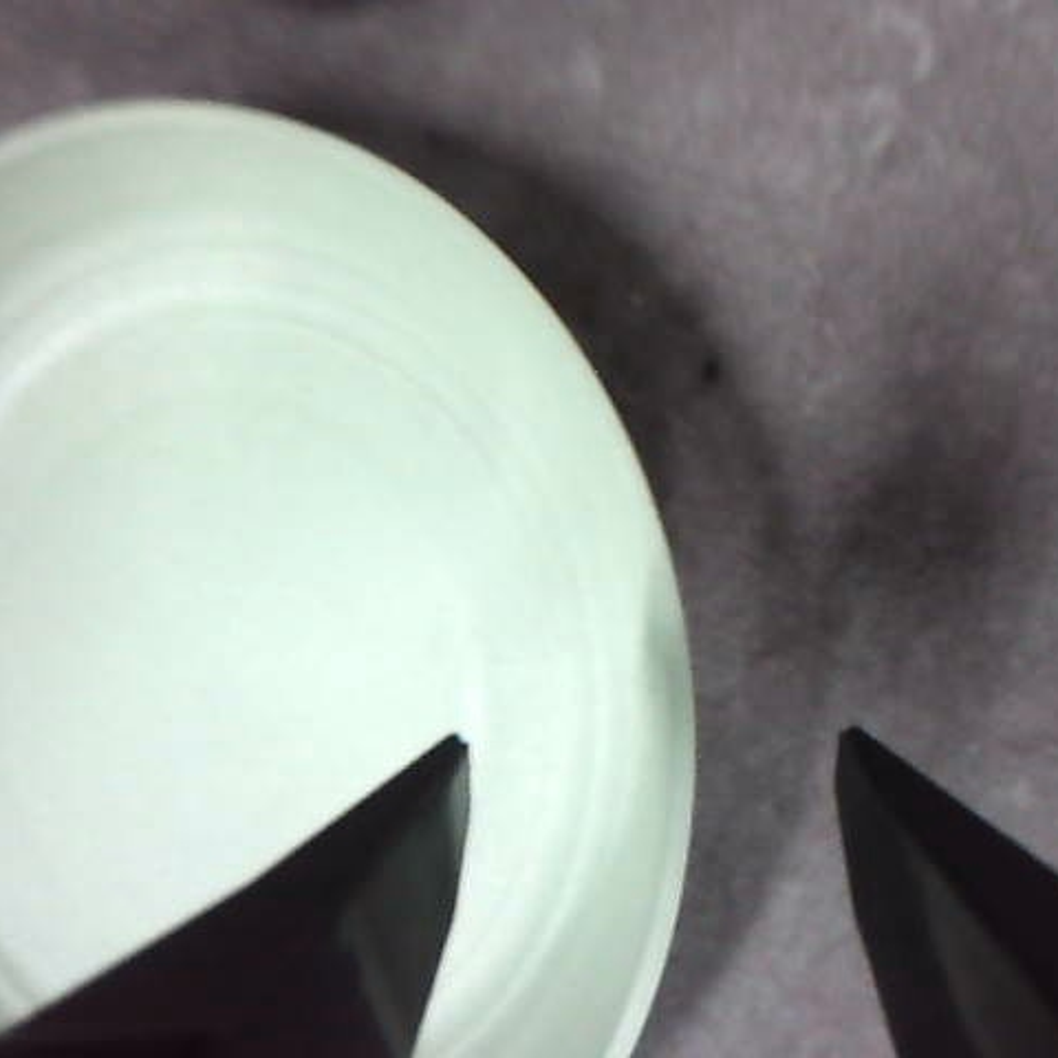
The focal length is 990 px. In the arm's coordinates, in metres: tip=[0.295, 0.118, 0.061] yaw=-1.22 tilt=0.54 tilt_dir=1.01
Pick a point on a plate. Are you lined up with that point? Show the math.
Plate: at (294, 508)
Where the gripper would land: (697, 742)
Error right in the picture ≈ -0.081 m
Error up in the picture ≈ 0.035 m
Picture right, in the arm's axes = (cos(yaw), sin(yaw)) = (cos(-1.22), sin(-1.22)) = (0.344, -0.939)
Picture up, in the arm's axes = (-sin(yaw), cos(yaw)) = (0.939, 0.344)
Move = error right × picture right + error up × picture up = -0.081 × (0.344, -0.939) + 0.035 × (0.939, 0.344) = (0.005, 0.088) m
Goal = tip + move = (0.295, 0.118) + (0.005, 0.088) = (0.300, 0.206) m
Length of the move = √(0.005² + 0.088²) = 0.088 m
Lined up (within 0.02 m)? 0.088 ≥ 0.02, so no
